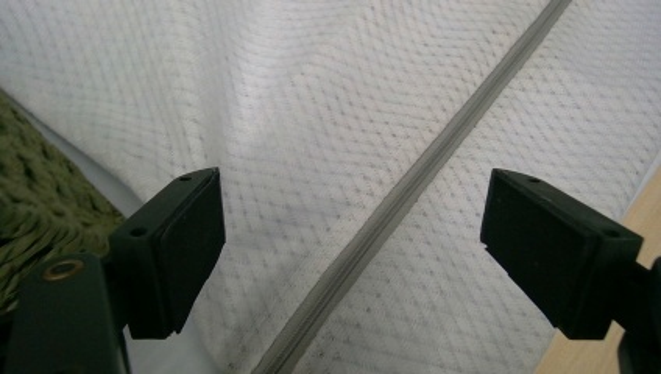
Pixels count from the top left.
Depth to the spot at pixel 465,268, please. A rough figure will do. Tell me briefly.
144mm from the camera.
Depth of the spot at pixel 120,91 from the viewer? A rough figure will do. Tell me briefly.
It's about 164mm away.
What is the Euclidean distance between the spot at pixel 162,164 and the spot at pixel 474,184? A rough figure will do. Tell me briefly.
Looks like 143mm.
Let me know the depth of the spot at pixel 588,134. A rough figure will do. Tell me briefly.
Estimated at 166mm.
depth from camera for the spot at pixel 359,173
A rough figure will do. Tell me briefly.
The spot at pixel 359,173 sits about 156mm away.
